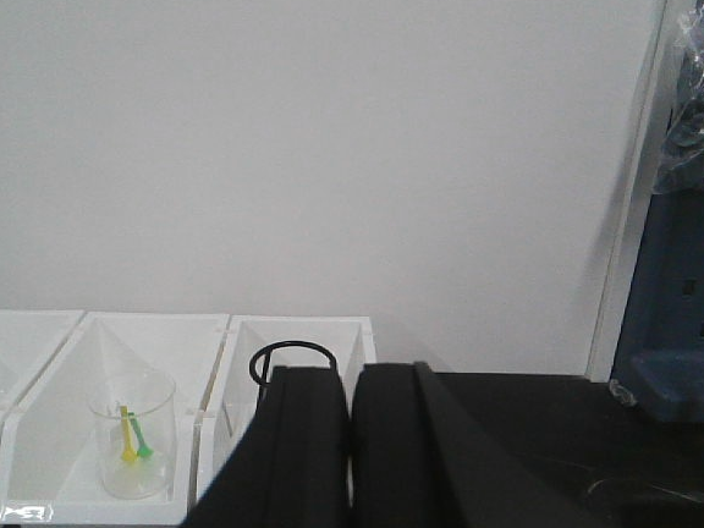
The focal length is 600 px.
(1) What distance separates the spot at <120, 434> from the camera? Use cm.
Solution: 55.7cm
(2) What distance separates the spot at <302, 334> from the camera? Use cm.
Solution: 67.2cm
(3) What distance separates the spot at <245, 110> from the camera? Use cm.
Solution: 63.7cm
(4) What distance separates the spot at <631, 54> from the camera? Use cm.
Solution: 63.2cm
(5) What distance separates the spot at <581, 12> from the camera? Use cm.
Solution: 61.3cm
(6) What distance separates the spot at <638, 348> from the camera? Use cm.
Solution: 73.5cm
